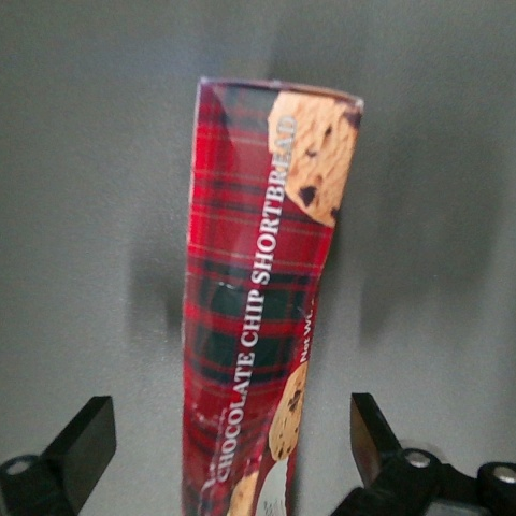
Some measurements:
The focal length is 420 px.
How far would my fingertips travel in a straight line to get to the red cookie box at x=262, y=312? That's about 0.075 metres.
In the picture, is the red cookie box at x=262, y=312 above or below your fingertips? In the picture, the red cookie box at x=262, y=312 is above the fingertips.
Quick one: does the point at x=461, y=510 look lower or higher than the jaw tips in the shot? The point at x=461, y=510 is lower in the shot.
